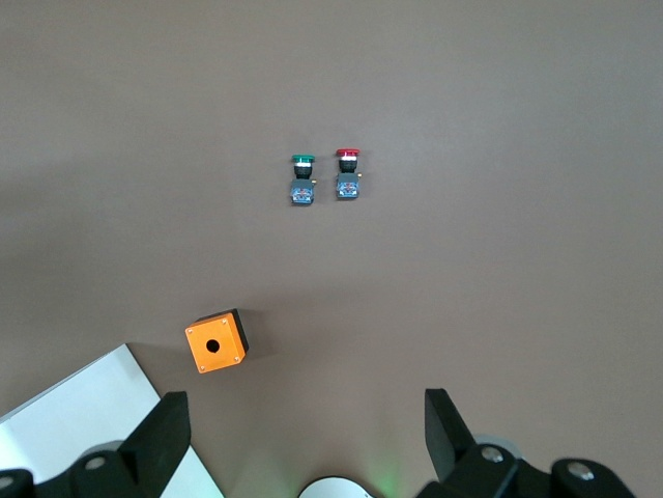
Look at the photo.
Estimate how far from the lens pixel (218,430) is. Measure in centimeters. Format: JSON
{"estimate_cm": 72.7}
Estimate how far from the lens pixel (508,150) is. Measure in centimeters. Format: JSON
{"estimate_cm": 66.1}
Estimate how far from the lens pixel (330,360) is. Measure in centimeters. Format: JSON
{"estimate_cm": 70.8}
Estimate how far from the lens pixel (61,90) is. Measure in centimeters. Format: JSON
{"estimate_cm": 66.3}
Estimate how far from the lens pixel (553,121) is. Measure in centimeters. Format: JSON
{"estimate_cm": 65.3}
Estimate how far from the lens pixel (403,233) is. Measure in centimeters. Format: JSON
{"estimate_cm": 68.0}
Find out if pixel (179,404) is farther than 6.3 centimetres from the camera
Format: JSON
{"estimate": true}
